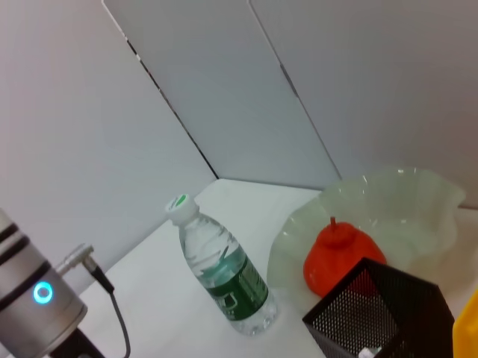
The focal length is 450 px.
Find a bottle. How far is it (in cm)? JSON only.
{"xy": [225, 278], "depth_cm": 48.1}
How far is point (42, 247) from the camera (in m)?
0.849
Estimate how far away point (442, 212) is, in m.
0.470
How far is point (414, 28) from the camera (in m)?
0.420
